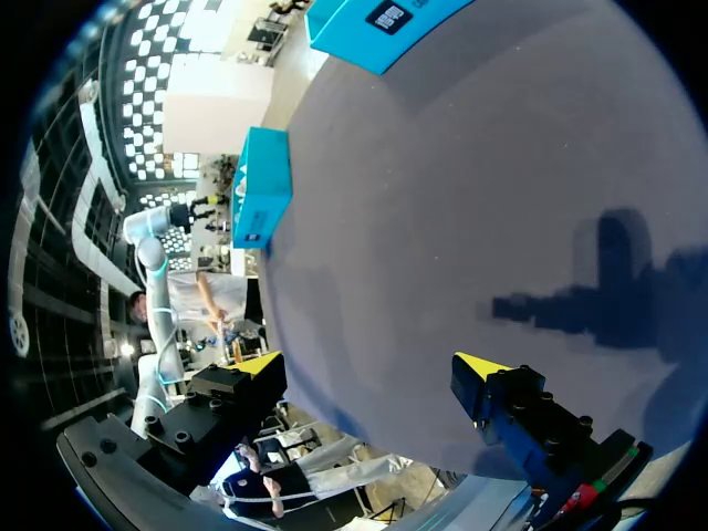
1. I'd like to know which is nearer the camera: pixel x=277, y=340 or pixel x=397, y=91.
Pixel x=397, y=91
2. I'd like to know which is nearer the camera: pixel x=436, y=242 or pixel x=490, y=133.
Pixel x=490, y=133
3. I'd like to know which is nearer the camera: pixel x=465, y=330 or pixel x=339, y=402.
Pixel x=465, y=330
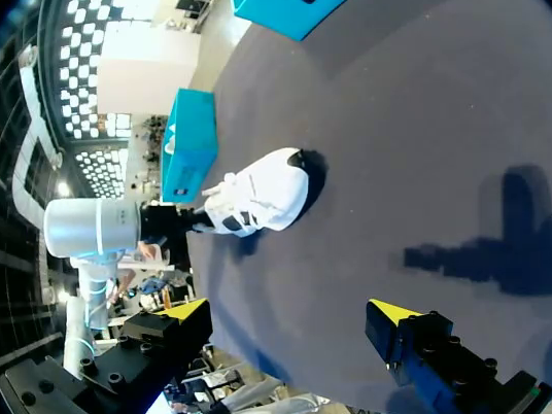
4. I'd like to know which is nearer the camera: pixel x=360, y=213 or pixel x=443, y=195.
Pixel x=443, y=195
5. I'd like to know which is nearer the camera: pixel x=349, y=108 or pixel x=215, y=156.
Pixel x=349, y=108
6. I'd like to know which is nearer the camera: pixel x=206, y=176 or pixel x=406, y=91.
Pixel x=406, y=91
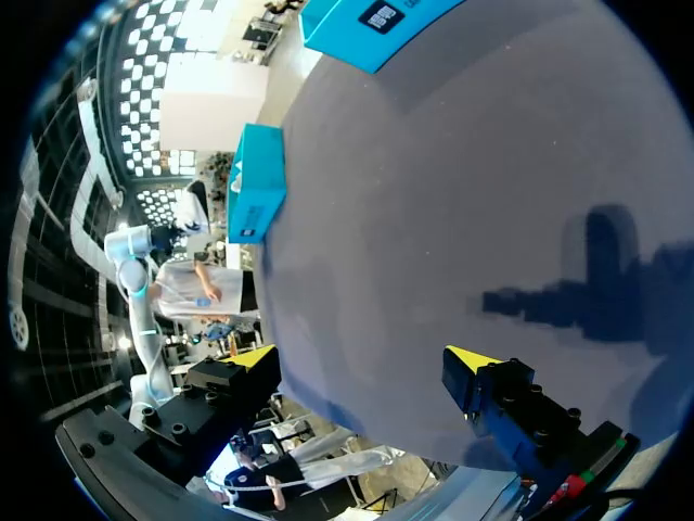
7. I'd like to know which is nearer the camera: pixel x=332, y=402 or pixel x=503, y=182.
Pixel x=503, y=182
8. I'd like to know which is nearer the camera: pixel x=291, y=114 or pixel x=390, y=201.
Pixel x=390, y=201
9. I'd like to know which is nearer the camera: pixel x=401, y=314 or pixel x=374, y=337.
Pixel x=401, y=314
